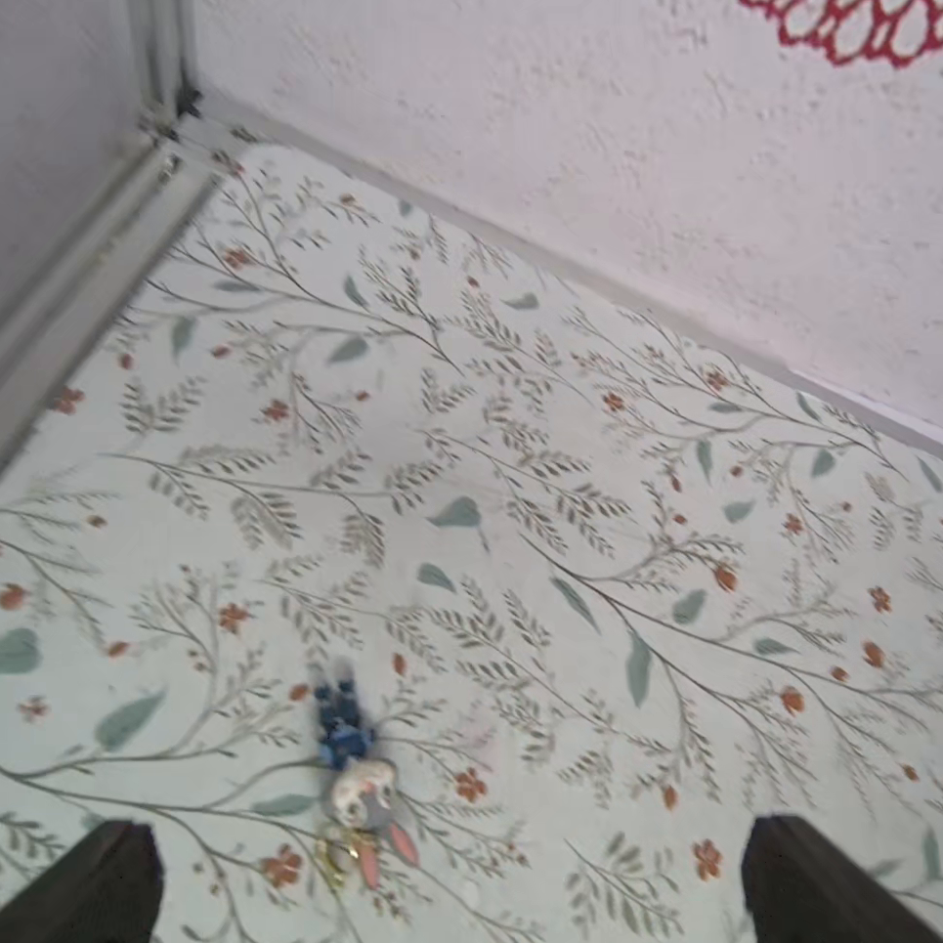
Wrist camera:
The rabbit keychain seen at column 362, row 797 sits 8.1 inches from the gripper's fingertips.
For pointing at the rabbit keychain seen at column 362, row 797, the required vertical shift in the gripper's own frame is down.
